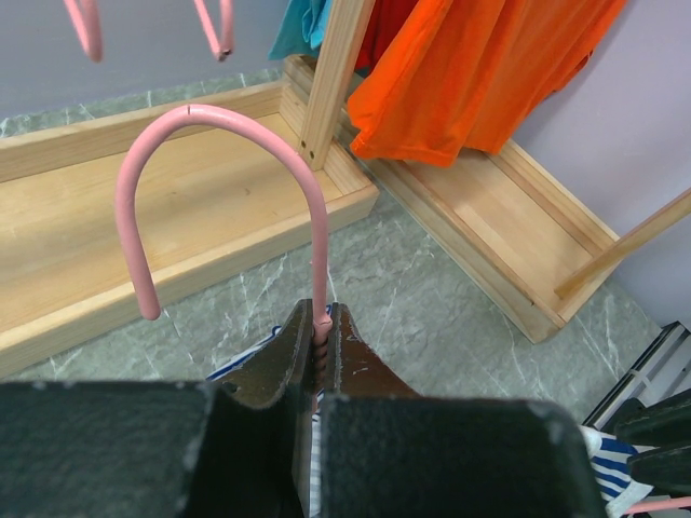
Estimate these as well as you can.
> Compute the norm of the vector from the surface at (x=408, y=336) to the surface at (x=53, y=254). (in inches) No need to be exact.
16 inches.
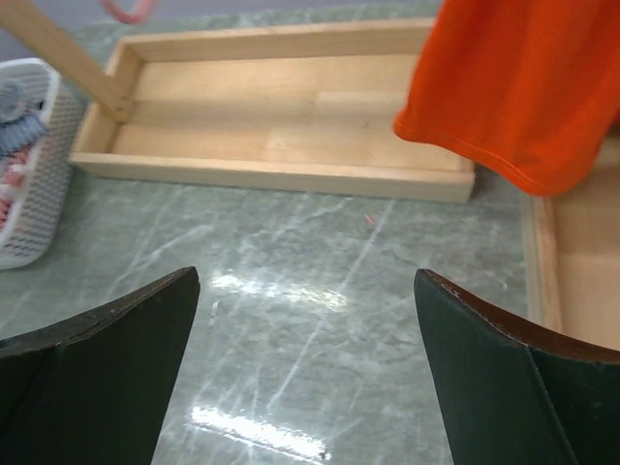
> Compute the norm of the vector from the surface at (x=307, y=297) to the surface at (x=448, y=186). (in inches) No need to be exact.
8 inches.
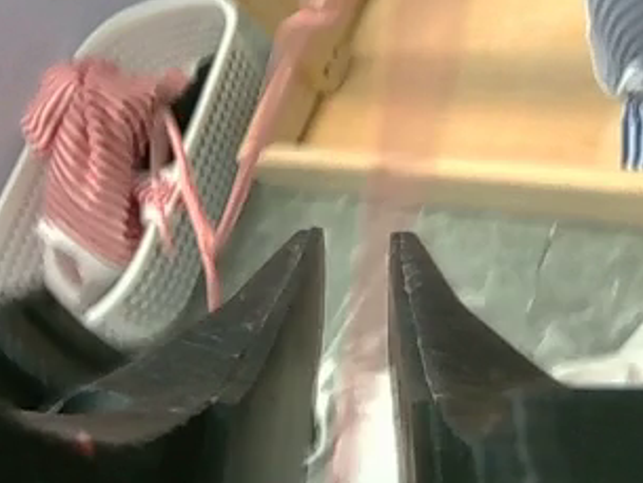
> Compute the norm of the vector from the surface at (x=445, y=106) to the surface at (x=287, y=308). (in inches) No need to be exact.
22 inches.
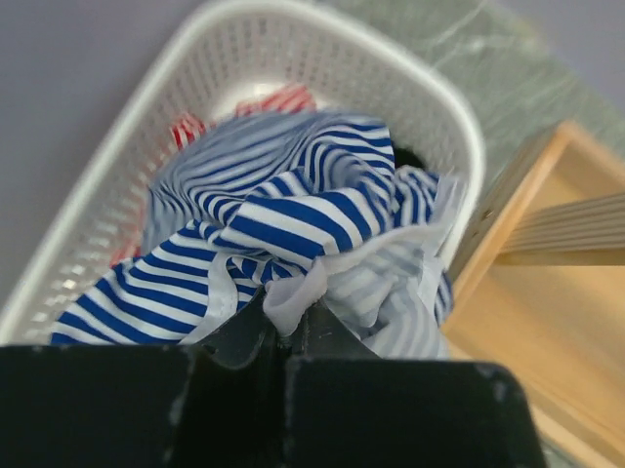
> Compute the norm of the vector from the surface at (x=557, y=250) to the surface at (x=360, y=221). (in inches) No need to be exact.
7 inches.
